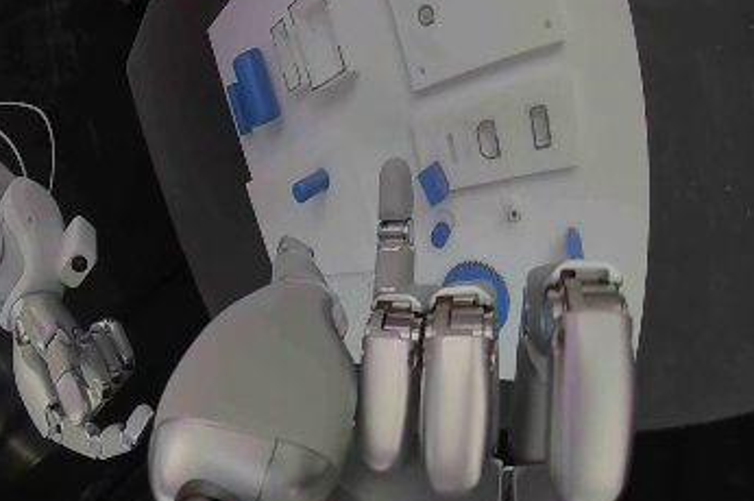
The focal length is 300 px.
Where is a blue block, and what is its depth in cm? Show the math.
Pixel: (258, 96)
Endpoints: (244, 54), (265, 122)
Apparent size = √((265 − 244)² + (122 − 54)²) = 71 px
Actual size ≈ 5.7 cm
Depth = focal length × actual size ÷ apparent size = 300 × 5.7 ÷ 71 = 24.1 cm
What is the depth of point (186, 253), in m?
0.47
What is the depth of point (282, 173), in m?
0.28
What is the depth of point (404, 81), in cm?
20.7
